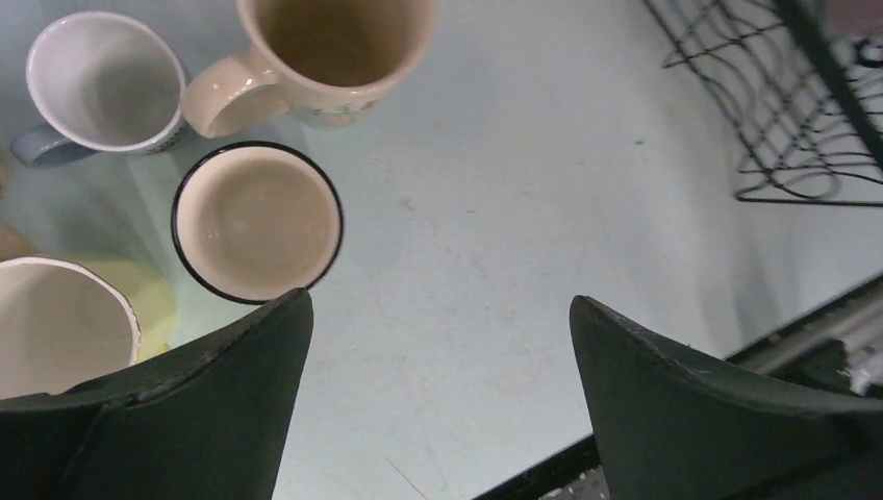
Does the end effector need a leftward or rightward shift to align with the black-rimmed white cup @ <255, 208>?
left
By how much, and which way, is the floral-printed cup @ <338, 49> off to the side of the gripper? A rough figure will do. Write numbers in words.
left: eight centimetres
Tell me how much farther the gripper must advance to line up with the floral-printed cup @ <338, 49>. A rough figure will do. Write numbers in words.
twenty-four centimetres
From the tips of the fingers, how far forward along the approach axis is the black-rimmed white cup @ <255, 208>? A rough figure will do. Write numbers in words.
fifteen centimetres
